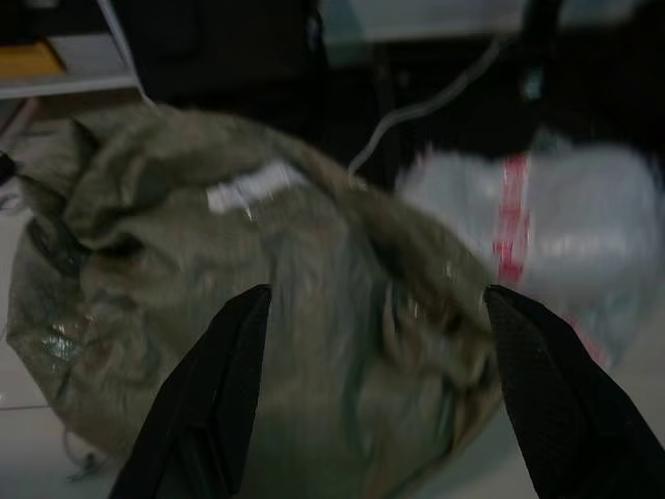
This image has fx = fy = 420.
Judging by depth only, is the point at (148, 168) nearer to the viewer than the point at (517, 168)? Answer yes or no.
yes
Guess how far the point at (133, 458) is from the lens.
The camera sees the point at (133, 458) at a depth of 66 millimetres.
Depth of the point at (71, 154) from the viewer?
The picture puts the point at (71, 154) at a depth of 462 millimetres.
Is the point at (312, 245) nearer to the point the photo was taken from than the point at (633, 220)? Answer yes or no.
yes
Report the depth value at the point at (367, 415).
The range from the camera to the point at (367, 415) is 431 millimetres.
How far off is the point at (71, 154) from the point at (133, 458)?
A straight line from the point at (133, 458) to the point at (71, 154) would be 491 millimetres long.
